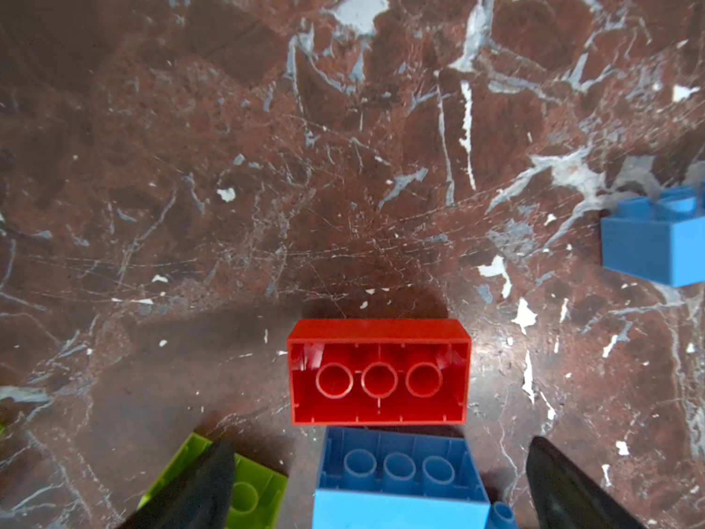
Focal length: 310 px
Query: By how much, and which way, is the blue lego at (690, 237) off to the side of the gripper, in metres?
Result: Something like 0.096 m right.
Query: left/right + up/down from the tool axis to the red lego at (383, 371)
In metres, please.
Result: 0.002 m right and 0.006 m up should do it.
Query: Along the approach axis only, how far from the fingertips to the blue lego at (690, 237), in metres?
Result: Something like 0.028 m.
Query: How far ahead along the tool axis is the red lego at (383, 371) from the TCP, in metres?
Result: Still 0.029 m.
